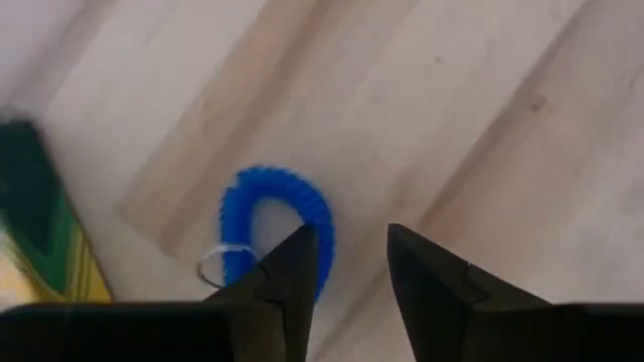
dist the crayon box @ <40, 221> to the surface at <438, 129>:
141 millimetres
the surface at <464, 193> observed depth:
118 millimetres
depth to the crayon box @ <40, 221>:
108 millimetres
